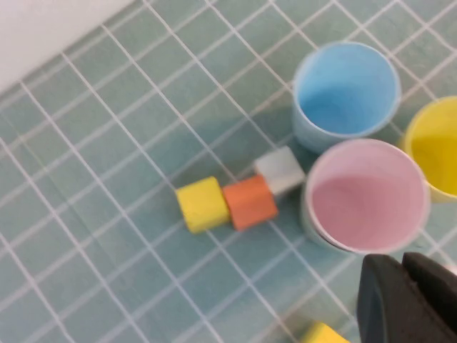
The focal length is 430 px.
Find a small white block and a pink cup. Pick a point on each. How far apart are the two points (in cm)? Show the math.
Small white block: at (278, 166), depth: about 37.5 cm
Pink cup: at (365, 200), depth: about 36.7 cm
Gap across the image: about 7.8 cm
Depth gap = 37.5 - 36.7 = 0.8 cm
Distance = sqrt(gap across the image^2 + depth gap^2) = sqrt(7.8^2 + 0.8^2) = 7.8 cm
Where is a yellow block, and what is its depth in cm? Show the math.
Position in the image: (201, 199)
Opposite edges: (194, 183), (211, 226)
Size in the image = sqrt((211 - 194)^2 + (226 - 183)^2) = 46 px
True size: about 4.0 cm
Distance from the camera = focal length * true size / size in the image = 430 * 4.0 / 46 = 37.4 cm
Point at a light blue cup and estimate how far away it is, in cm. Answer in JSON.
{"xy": [346, 85], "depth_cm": 38.8}
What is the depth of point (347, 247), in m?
0.29
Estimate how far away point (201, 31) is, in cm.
44.7
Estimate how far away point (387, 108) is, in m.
0.34
